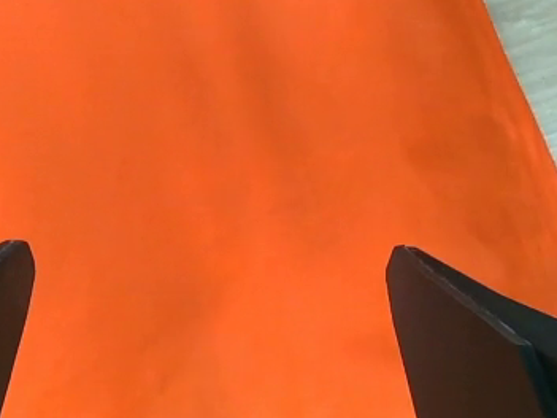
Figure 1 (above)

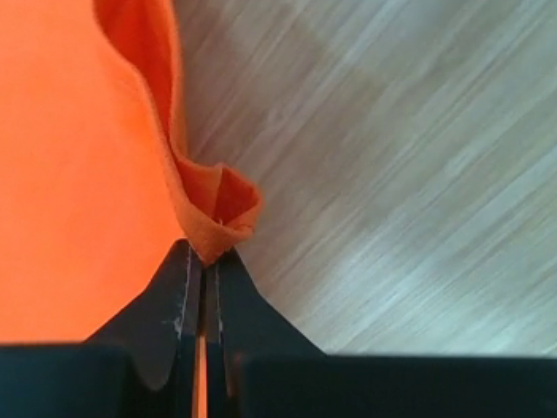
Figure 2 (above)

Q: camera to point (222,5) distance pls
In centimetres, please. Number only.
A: 19.6
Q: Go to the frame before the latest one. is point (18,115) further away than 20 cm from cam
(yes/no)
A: yes
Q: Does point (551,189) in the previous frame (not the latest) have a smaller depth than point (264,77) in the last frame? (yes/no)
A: no
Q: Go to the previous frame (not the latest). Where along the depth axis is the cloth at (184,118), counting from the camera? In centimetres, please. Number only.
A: 34.4
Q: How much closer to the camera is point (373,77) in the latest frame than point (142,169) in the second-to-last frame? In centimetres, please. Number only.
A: 16.4
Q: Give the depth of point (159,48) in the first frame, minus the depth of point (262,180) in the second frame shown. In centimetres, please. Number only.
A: 12.5
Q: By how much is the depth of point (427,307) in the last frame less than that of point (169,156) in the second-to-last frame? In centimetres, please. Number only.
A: 13.8
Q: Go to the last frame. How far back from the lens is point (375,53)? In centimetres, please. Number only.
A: 18.6
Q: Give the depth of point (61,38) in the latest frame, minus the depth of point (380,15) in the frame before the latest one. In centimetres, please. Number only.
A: -9.4
